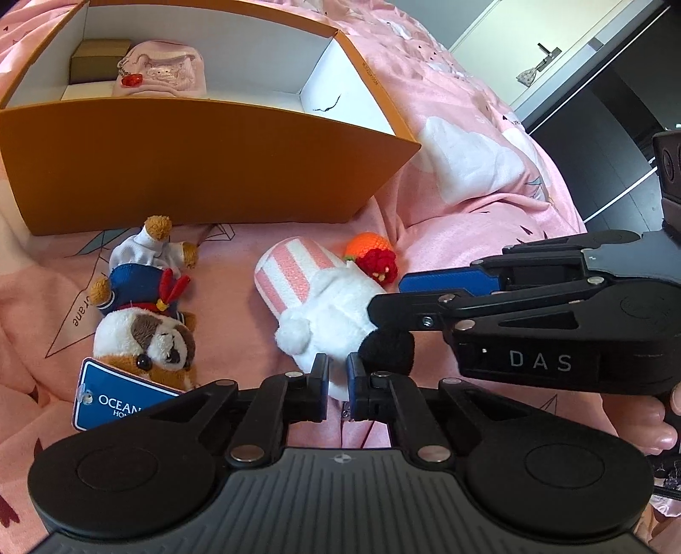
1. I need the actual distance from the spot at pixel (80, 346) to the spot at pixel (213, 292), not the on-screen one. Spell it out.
Ten centimetres.
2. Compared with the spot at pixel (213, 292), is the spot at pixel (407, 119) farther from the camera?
Yes.
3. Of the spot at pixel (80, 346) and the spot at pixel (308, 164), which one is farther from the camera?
The spot at pixel (308, 164).
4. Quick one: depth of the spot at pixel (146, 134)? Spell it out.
Thirteen centimetres.
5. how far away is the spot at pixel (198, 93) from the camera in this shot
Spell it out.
Twenty-two centimetres.
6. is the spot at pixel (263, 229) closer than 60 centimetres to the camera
Yes.
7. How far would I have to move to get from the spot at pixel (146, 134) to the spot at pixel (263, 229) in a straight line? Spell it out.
Thirteen centimetres.
